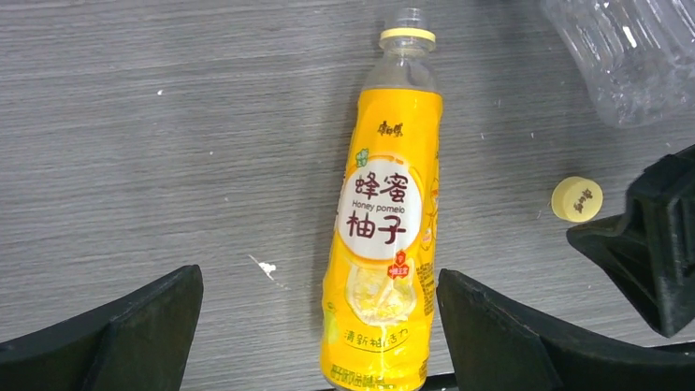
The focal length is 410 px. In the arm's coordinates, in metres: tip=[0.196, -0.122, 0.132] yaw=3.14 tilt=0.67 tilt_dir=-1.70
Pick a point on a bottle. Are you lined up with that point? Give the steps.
Bottle: pixel (379, 285)
Where the gripper would land if it went straight down: (301, 216)
Gap right in the picture ≈ 0.038 m
Gap up in the picture ≈ -0.027 m
Picture right, in the arm's axes = (cos(yaw), sin(yaw)) = (cos(3.14), sin(3.14)) = (-1.000, 0.002)
Picture up, in the arm's axes = (-sin(yaw), cos(yaw)) = (-0.002, -1.000)
Move = gap right × picture right + gap up × picture up = 0.038 × (-1.000, 0.002) + (-0.027) × (-0.002, -1.000) = (-0.038, 0.027) m
Goal = tip + move = (0.196, -0.122) + (-0.038, 0.027) = (0.158, -0.095) m
Length of the move = √((-0.038)² + 0.027²) = 0.047 m
Lined up (within 0.02 m)? 0.047 ≥ 0.02, so no
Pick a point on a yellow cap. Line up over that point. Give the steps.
Yellow cap: pixel (577, 195)
Where the gripper would land if it went straight down: (301, 216)
Gap right in the picture ≈ 0.184 m
Gap up in the picture ≈ 0.013 m
Picture right, in the arm's axes = (cos(yaw), sin(yaw)) = (cos(3.14), sin(3.14)) = (-1.000, 0.002)
Picture up, in the arm's axes = (-sin(yaw), cos(yaw)) = (-0.002, -1.000)
Move = gap right × picture right + gap up × picture up = 0.184 × (-1.000, 0.002) + 0.013 × (-0.002, -1.000) = (-0.184, -0.013) m
Goal = tip + move = (0.196, -0.122) + (-0.184, -0.013) = (0.012, -0.135) m
Length of the move = √((-0.184)² + (-0.013)²) = 0.184 m
Lined up already (within 0.02 m)? 0.184 ≥ 0.02, so no
